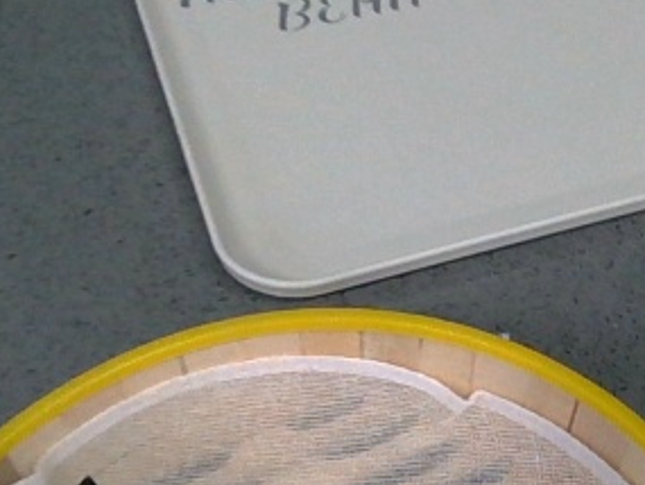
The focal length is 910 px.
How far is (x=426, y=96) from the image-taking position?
439 mm

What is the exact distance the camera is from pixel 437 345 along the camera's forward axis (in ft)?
0.847

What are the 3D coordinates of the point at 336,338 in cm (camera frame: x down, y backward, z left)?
(2.8, -26.4, -0.4)

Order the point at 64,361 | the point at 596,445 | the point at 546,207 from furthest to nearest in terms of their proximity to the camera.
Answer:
the point at 546,207, the point at 64,361, the point at 596,445

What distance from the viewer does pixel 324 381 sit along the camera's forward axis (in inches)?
10.69

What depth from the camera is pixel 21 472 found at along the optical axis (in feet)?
0.796

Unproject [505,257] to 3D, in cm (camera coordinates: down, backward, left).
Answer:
(0.6, -35.7, -7.3)

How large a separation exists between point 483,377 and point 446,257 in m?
0.099

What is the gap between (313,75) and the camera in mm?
457

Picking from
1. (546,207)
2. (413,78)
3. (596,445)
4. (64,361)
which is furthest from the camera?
(413,78)

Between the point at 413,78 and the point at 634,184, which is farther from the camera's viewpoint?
the point at 413,78

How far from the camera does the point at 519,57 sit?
46.2cm

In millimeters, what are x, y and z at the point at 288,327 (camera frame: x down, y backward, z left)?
(25, -263, 10)

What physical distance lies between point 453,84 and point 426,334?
21.5cm

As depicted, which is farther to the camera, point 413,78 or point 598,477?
point 413,78

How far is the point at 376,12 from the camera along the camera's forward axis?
50.1cm

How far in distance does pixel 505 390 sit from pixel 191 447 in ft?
0.310

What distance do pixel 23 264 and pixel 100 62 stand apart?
147 millimetres

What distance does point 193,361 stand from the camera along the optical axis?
0.261 meters

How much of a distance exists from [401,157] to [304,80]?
0.255 feet

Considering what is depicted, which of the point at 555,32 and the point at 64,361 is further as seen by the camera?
the point at 555,32

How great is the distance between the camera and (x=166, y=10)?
1.684 ft
